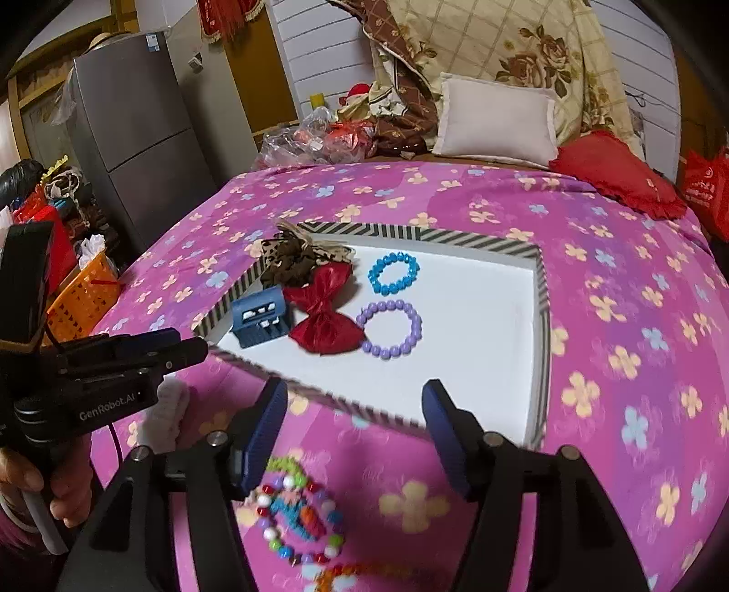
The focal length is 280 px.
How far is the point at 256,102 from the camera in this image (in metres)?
1.10

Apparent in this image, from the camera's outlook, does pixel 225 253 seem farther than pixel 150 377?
Yes

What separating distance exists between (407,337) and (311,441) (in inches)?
4.83

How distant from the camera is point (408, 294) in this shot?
0.965 ft

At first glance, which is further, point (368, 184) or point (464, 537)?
point (368, 184)

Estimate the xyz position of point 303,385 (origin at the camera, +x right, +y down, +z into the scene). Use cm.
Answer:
(-3.5, 5.4, 19.7)

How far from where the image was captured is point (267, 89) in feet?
3.36

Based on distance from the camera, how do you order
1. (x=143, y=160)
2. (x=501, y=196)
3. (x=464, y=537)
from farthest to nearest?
(x=143, y=160)
(x=501, y=196)
(x=464, y=537)

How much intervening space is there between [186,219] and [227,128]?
106.9 cm

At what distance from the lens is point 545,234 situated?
1.073 feet

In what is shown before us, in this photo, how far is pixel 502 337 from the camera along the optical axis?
230 mm

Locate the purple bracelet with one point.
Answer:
(391, 330)

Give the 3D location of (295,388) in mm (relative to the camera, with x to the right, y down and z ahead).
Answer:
(-45, 62, 216)

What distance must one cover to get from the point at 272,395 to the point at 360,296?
216mm

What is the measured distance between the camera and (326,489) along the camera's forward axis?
173mm

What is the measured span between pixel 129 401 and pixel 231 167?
1865 mm

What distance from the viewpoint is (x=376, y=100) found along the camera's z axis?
80.8 centimetres

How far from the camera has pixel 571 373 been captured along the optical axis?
0.608 feet
